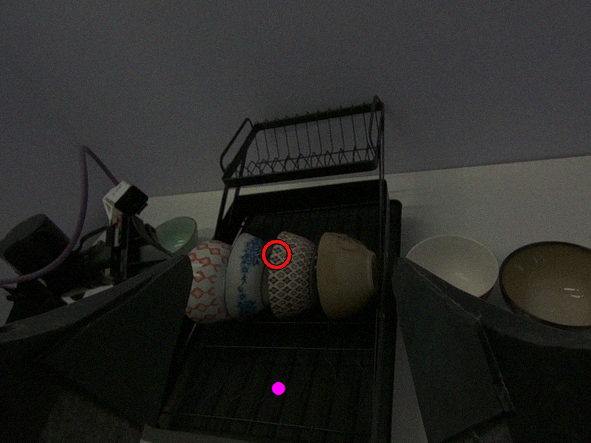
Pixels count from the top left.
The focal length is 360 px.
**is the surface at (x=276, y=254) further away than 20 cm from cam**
Yes.

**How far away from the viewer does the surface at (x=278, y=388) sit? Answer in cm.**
45.0 cm.

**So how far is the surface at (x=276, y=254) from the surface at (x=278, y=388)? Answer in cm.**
16.8 cm.

